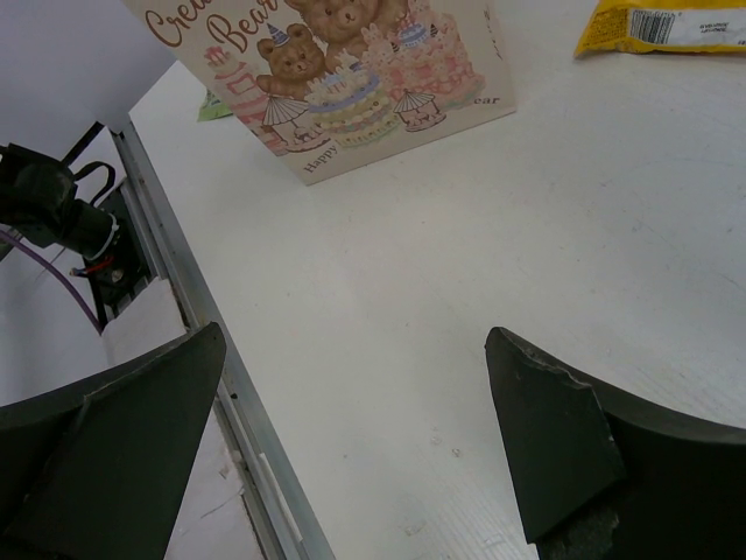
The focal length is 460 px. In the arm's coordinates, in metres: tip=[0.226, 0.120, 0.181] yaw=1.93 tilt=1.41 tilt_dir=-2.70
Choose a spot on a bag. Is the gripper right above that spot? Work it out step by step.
Bag: at (343, 86)
Where the gripper would land: (487, 432)
Offset right in the image ≈ -0.058 m
Offset up in the image ≈ 0.242 m
Image right, in the arm's axes = (cos(yaw), sin(yaw)) = (cos(1.93), sin(1.93)) = (-0.352, 0.936)
Image up, in the arm's axes = (-sin(yaw), cos(yaw)) = (-0.936, -0.352)
Move = offset right × image right + offset up × image up = -0.058 × (-0.352, 0.936) + 0.242 × (-0.936, -0.352) = (-0.206, -0.139) m
Goal = tip + move = (0.226, 0.120) + (-0.206, -0.139) = (0.020, -0.019) m
Distance to move = √((-0.206)² + (-0.139)²) = 0.249 m
Lined up (within 0.02 m)? 0.249 ≥ 0.02, so no
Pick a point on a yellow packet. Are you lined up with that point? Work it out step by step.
Yellow packet: at (627, 26)
Where the gripper would land: (487, 432)
Offset right in the image ≈ 0.143 m
Offset up in the image ≈ 0.269 m
Image right, in the arm's axes = (cos(yaw), sin(yaw)) = (cos(1.93), sin(1.93)) = (-0.352, 0.936)
Image up, in the arm's axes = (-sin(yaw), cos(yaw)) = (-0.936, -0.352)
Move = offset right × image right + offset up × image up = 0.143 × (-0.352, 0.936) + 0.269 × (-0.936, -0.352) = (-0.302, 0.039) m
Goal = tip + move = (0.226, 0.120) + (-0.302, 0.039) = (-0.076, 0.159) m
Distance to move = √((-0.302)² + 0.039²) = 0.305 m
Lined up (within 0.02 m)? 0.305 ≥ 0.02, so no
